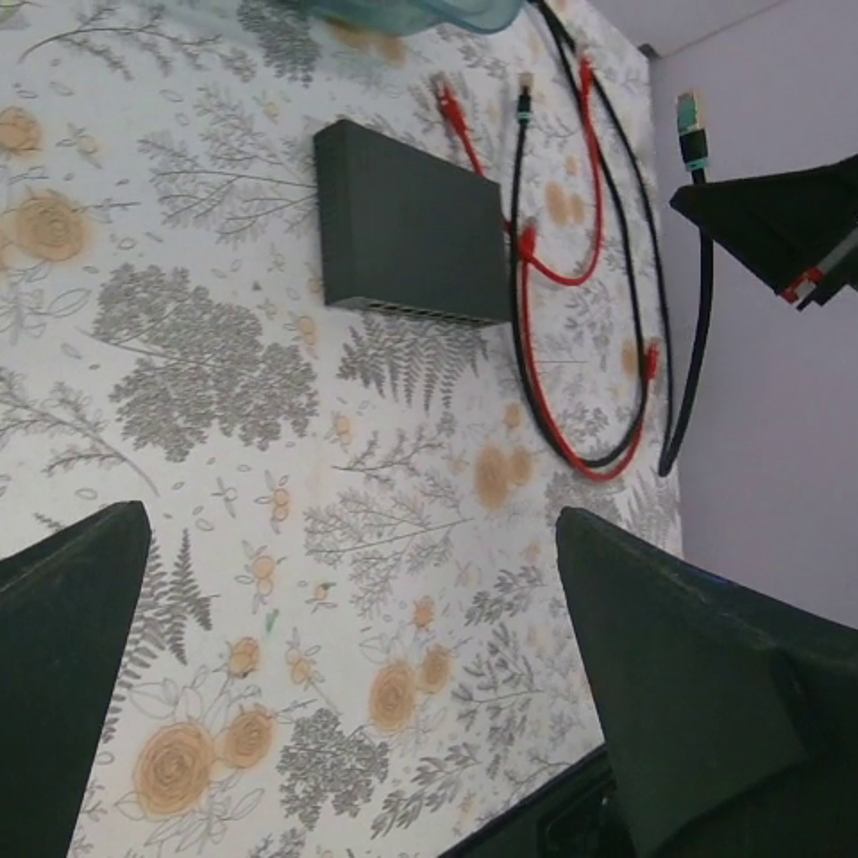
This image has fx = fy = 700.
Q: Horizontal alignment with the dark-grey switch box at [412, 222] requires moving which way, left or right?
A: right
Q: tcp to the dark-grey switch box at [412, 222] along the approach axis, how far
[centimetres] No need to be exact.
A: roughly 28 centimetres
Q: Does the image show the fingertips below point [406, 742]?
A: no
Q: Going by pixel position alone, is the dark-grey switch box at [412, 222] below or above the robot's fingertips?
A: above
